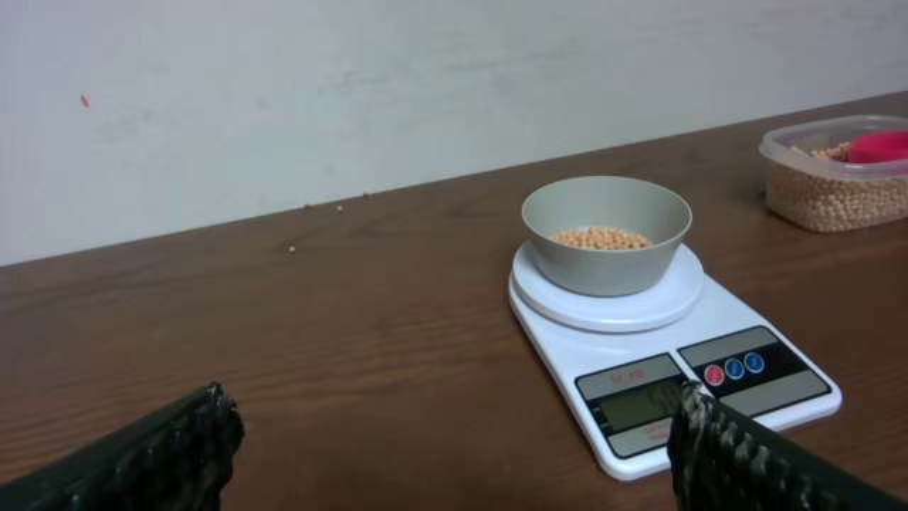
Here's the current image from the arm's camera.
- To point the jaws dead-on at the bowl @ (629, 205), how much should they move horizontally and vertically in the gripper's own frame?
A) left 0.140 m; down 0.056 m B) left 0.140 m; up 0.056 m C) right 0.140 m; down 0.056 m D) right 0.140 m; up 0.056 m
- C)
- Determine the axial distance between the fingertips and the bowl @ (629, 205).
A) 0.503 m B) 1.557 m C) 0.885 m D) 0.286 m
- D)
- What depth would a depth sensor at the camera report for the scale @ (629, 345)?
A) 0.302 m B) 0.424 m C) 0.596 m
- A)
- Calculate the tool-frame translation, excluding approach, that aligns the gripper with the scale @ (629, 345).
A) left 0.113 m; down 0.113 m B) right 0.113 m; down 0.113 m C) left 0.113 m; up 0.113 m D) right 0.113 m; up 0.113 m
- B)
